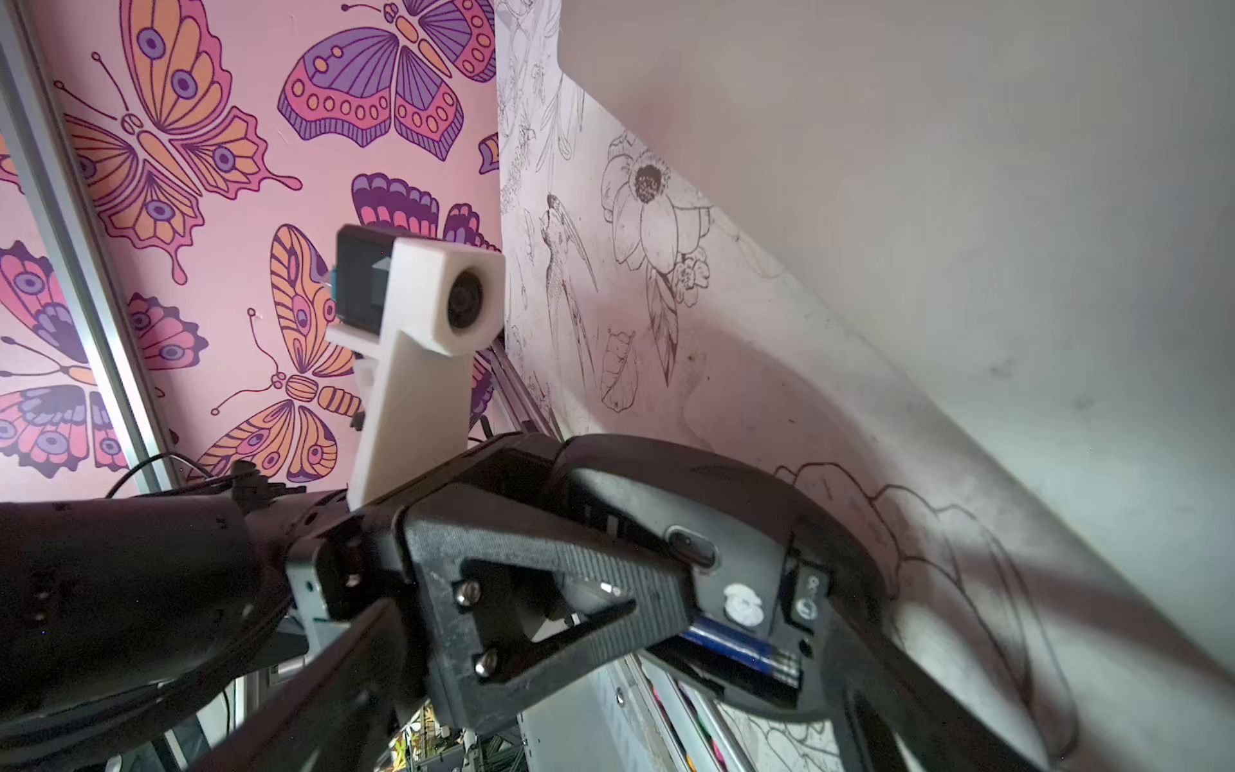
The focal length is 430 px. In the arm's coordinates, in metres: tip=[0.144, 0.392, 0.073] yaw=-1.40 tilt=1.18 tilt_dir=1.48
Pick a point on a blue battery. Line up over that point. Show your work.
Blue battery: pixel (709, 634)
Spot straight below the gripper: (723, 588)
Offset right in the image ≈ -0.005 m
Offset up in the image ≈ -0.016 m
Image right, in the arm's axes = (cos(yaw), sin(yaw)) = (cos(-1.40), sin(-1.40)) = (0.170, -0.985)
Image up, in the arm's axes = (-sin(yaw), cos(yaw)) = (0.985, 0.170)
Move = offset right × image right + offset up × image up = -0.005 × (0.170, -0.985) + (-0.016) × (0.985, 0.170) = (-0.017, 0.002) m
Goal = tip + move = (0.144, 0.392) + (-0.017, 0.002) = (0.127, 0.394) m
Length of the move = √((-0.017)² + 0.002²) = 0.017 m
Lined up before moving (within 0.02 m)? 0.017 < 0.02, so yes
